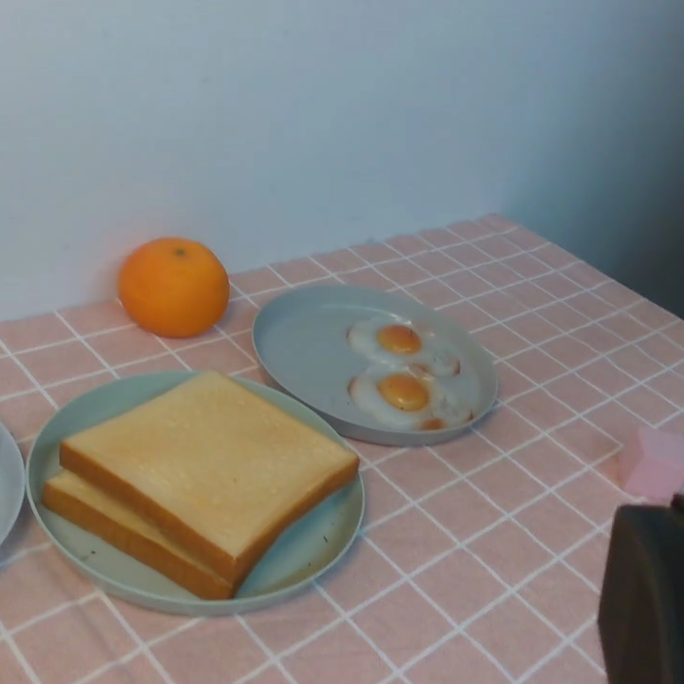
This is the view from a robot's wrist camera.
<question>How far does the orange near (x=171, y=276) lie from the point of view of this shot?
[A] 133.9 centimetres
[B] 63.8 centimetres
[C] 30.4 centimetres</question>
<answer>B</answer>
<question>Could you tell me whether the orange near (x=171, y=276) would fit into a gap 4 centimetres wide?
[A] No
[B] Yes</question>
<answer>A</answer>
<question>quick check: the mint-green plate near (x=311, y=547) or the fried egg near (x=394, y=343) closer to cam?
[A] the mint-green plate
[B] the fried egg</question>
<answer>A</answer>
